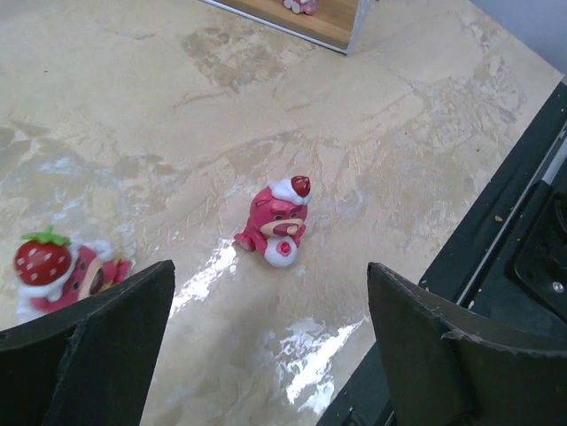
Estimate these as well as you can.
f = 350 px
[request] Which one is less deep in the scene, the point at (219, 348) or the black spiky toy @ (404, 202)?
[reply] Not in view
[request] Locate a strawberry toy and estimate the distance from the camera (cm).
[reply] (52, 266), 14.8 centimeters
